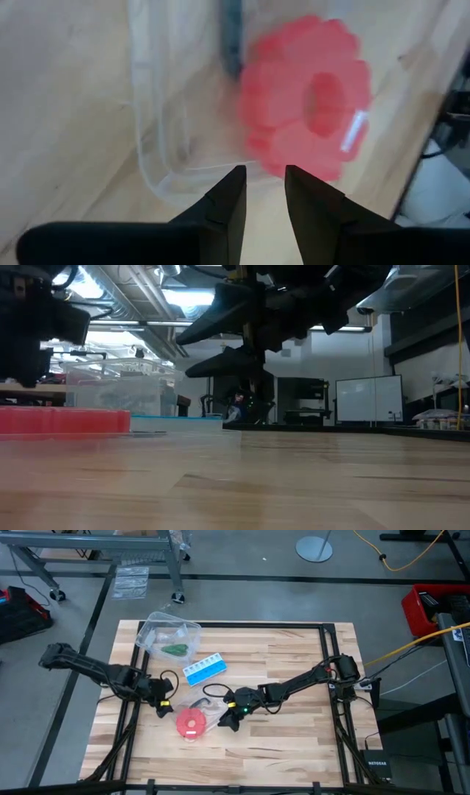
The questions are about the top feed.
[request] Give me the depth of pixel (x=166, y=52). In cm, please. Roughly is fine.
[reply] 15cm
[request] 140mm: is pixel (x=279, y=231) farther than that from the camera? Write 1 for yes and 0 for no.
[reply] 1
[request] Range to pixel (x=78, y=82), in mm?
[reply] 129mm
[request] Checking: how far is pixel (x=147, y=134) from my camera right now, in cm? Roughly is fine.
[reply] 15cm
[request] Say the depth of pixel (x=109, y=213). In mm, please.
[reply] 144mm
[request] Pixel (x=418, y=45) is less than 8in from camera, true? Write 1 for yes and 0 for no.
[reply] 0
